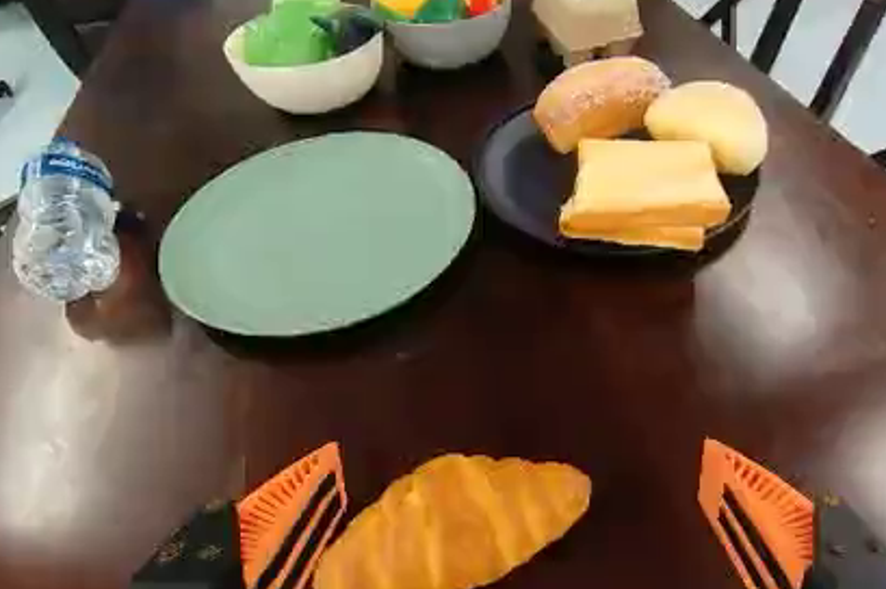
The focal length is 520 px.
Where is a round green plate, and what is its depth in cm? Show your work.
Location: (319, 232)
Endpoints: (163, 279), (472, 191)
Span in pixels = √((472 − 163)² + (279 − 191)²) = 321 px
Physical span ≈ 25.2 cm
Depth = focal length × physical span / span in pixels = 520 × 25.2 / 321 = 40.8 cm
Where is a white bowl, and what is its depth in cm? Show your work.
Location: (315, 89)
Endpoints: (233, 68), (378, 75)
Span in pixels = √((378 − 233)² + (75 − 68)²) = 145 px
Physical span ≈ 14.4 cm
Depth = focal length × physical span / span in pixels = 520 × 14.4 / 145 = 51.6 cm
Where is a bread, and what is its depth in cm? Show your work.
Location: (460, 522)
Endpoints: (414, 470), (480, 586)
Span in pixels = √((480 − 414)² + (586 − 470)²) = 133 px
Physical span ≈ 6.4 cm
Depth = focal length × physical span / span in pixels = 520 × 6.4 / 133 = 25.0 cm
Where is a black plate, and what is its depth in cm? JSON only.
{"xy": [523, 176], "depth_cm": 48.2}
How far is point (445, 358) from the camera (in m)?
0.360
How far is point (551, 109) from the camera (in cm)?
48.2
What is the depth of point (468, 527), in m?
0.245
